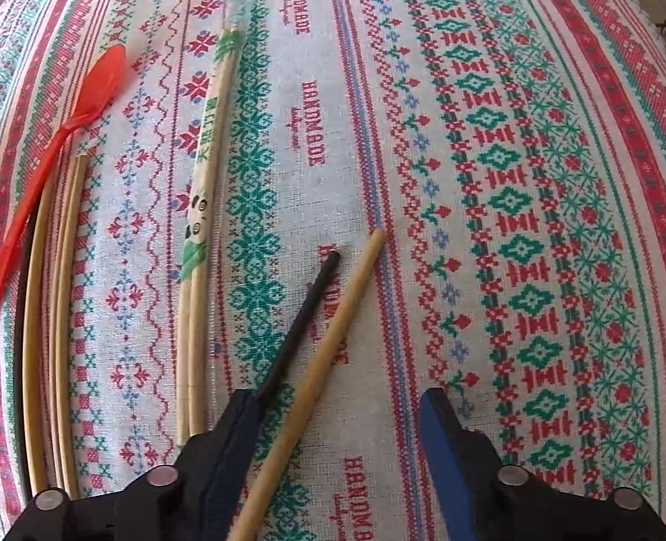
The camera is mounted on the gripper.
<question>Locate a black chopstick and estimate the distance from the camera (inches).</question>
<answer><298, 328>, 5 inches</answer>
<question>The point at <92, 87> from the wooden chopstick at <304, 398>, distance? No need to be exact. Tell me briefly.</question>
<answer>As the crow flies, the point at <92, 87> to the wooden chopstick at <304, 398> is 7 inches.</answer>
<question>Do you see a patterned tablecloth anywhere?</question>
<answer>yes</answer>
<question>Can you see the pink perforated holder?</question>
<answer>no</answer>
